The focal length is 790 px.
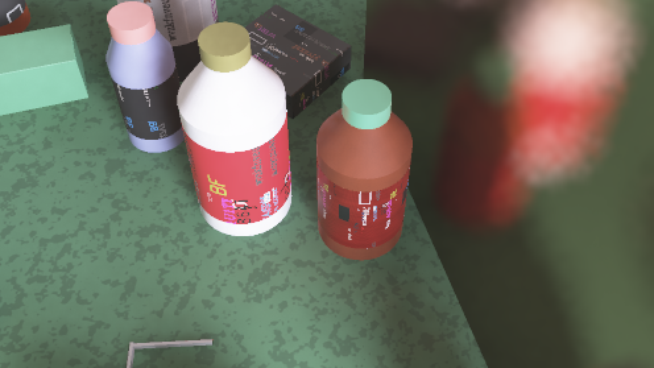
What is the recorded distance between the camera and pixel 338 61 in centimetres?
65.3

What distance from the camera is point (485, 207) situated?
0.45 metres

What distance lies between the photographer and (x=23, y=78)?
2.044 feet

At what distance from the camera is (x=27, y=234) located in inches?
22.73

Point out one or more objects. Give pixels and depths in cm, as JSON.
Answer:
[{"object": "block", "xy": [24, 71], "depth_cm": 61.8}]

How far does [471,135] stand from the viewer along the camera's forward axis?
0.44m
